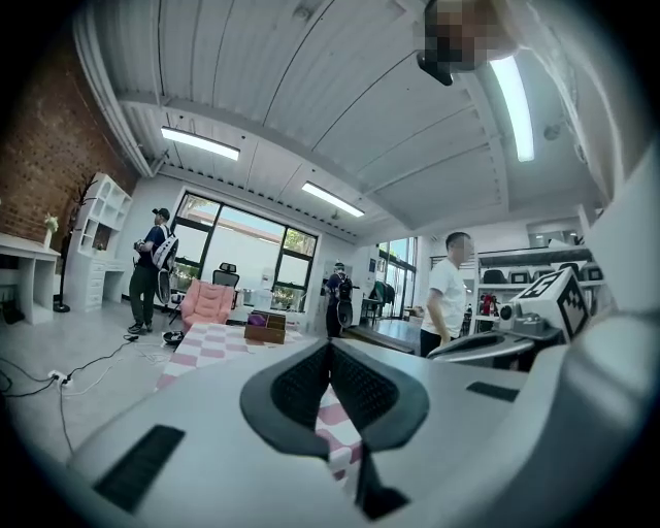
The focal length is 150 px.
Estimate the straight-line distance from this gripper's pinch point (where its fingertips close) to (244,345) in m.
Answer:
0.657

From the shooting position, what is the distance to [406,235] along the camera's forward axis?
11.231 ft

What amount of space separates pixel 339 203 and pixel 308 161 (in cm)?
84.9

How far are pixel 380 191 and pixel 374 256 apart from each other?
3028 mm

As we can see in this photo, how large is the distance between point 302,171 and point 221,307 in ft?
8.013

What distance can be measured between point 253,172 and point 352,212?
197.4 centimetres

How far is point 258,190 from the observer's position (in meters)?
3.025

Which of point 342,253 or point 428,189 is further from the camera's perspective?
point 342,253

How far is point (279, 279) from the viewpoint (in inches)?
151.64

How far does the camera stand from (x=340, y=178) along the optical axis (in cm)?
214.5

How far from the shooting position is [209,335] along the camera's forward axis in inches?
21.57

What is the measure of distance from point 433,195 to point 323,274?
2.828 m

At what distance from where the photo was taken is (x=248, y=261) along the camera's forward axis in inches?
135.28

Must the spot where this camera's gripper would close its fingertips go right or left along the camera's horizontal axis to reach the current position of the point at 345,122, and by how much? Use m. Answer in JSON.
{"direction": "right", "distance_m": 0.185}

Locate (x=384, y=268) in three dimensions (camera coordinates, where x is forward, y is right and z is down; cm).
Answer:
(548.1, 200.8, 19.5)

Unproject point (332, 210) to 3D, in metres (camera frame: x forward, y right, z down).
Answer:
(3.520, 0.085, -1.224)

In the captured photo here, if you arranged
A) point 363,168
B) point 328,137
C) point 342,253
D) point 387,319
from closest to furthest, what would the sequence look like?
point 328,137
point 363,168
point 342,253
point 387,319

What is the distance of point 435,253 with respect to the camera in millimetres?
5272

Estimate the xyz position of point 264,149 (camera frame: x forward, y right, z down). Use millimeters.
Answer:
(1915, -956, -1703)

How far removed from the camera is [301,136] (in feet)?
5.483

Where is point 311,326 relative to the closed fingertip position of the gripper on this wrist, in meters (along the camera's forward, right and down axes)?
(3.438, -0.412, 1.454)

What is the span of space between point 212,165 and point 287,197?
164.7 cm

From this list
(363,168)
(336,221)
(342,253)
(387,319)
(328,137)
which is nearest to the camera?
(328,137)

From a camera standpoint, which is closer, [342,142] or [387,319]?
[342,142]

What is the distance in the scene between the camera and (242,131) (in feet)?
4.589

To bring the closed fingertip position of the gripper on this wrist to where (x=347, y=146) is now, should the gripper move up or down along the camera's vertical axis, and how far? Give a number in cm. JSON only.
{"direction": "up", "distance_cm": 157.6}
